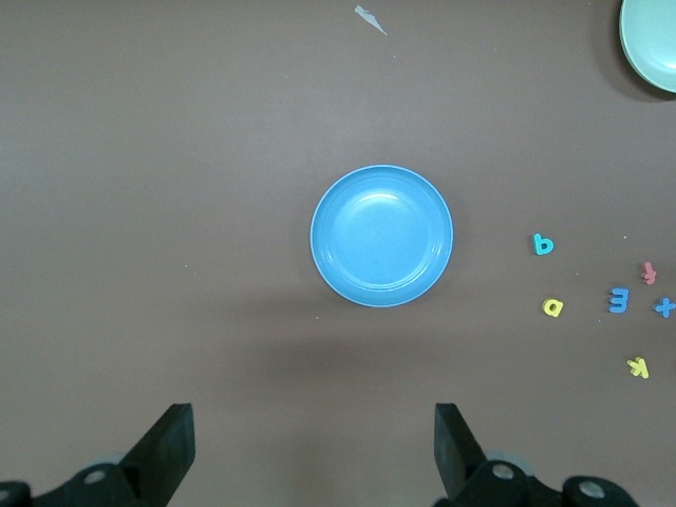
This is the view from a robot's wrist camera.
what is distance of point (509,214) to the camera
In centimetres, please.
58.5 centimetres

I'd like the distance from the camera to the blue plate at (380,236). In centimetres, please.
58.2 centimetres

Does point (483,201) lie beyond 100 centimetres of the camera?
no

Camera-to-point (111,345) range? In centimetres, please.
61.1 centimetres

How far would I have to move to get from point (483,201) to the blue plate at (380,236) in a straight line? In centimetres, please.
15.5 centimetres

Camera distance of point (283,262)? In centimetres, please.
59.4 centimetres

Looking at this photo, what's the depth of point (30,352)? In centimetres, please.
61.2 centimetres

